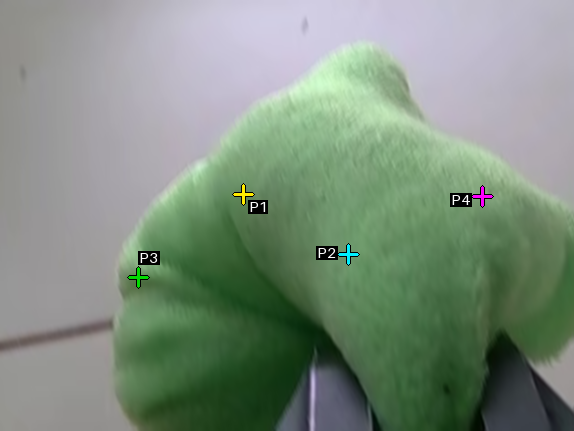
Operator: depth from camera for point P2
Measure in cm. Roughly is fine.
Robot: That's 8cm.
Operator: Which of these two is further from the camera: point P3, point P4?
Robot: It would be point P3.
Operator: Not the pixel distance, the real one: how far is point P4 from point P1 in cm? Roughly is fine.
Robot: Best guess: 3cm.
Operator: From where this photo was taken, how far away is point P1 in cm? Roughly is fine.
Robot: Approximately 10cm.
